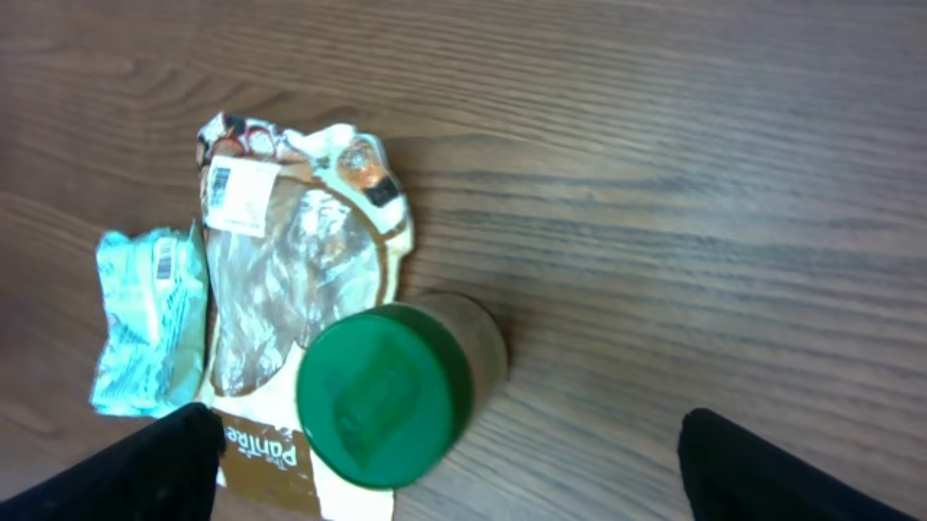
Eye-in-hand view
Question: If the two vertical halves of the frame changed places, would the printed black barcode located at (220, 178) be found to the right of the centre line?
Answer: yes

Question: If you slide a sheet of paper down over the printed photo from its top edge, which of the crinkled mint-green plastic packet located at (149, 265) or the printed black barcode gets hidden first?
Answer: the printed black barcode

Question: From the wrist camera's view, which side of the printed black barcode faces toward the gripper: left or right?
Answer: right

